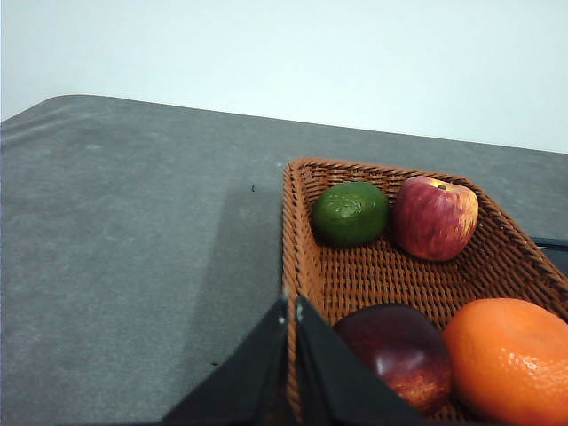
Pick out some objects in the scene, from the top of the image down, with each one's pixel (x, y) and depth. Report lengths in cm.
- red apple: [433, 219], 33.6 cm
- brown wicker basket: [500, 259], 33.2 cm
- red apple: [398, 343], 20.2 cm
- orange fruit: [508, 357], 20.9 cm

